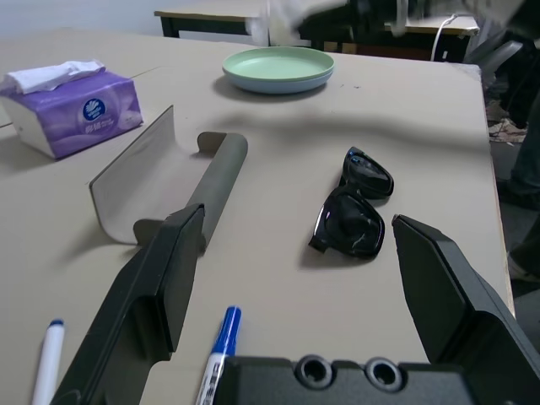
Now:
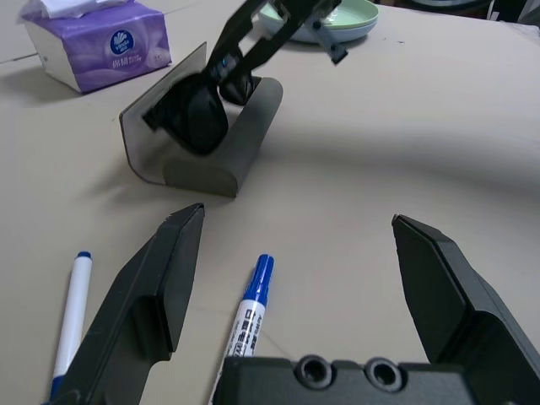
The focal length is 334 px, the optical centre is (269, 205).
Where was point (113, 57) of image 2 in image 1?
[86, 123]
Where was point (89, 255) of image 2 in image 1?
[61, 323]
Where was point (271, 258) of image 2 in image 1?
[238, 310]
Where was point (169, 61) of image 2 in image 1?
[140, 121]
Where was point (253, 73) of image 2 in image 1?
[219, 129]
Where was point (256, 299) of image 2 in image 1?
[223, 352]
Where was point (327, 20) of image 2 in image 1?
[289, 73]
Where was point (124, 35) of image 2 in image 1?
[96, 103]
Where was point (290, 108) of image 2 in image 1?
[256, 159]
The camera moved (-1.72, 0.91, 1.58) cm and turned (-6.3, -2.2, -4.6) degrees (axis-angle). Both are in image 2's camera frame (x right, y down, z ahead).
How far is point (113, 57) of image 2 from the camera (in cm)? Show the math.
Same point in image 1: (86, 123)
Lens distortion: small
Corrected for the turn = (86, 123) rotated by (6.3, 2.2, 4.6) degrees = (105, 71)
Shift in y = 71 - 57 = 14 px
Pixels from centre = 71 - 205 = -134 px
Depth = (focal length * move down - pixels from centre * move ahead) / shift = (334 * 0.91 - (-134) * 1.58) / 14 = (303.94 - (-211.72)) / 14 = 515.66 / 14 = 36.8 cm
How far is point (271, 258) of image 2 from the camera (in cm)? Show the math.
Same point in image 1: (238, 310)
Lens distortion: small
Corrected for the turn = (238, 310) rotated by (6.3, 2.2, 4.6) degrees = (245, 268)
Shift in x = 245 - 271 = -26 px
Pixels from centre = 245 - 269 = -24 px
Depth = (focal length * move right - pixels from centre * move ahead) / shift = (334 * (-1.72) - (-24) * 1.58) / (-26) = (-574.48 - (-37.92)) / (-26) = -536.56 / (-26) = 20.6 cm
